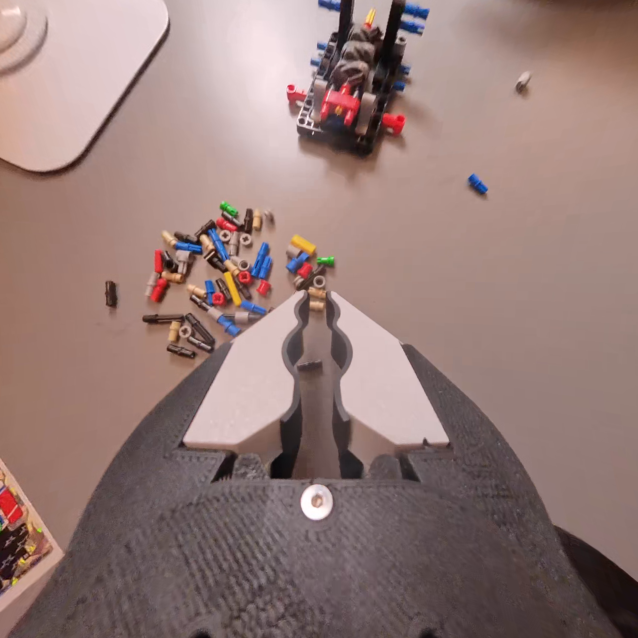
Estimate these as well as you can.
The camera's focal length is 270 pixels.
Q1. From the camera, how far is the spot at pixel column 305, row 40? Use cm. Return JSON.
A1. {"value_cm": 20.7}

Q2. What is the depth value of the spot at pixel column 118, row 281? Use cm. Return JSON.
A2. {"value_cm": 17.6}

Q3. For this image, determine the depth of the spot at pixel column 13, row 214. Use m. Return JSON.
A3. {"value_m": 0.181}

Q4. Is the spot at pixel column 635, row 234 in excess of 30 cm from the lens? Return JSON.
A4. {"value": false}

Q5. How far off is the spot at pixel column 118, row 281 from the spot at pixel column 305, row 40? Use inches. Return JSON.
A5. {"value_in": 9.0}

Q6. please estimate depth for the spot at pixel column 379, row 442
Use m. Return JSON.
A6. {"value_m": 0.066}

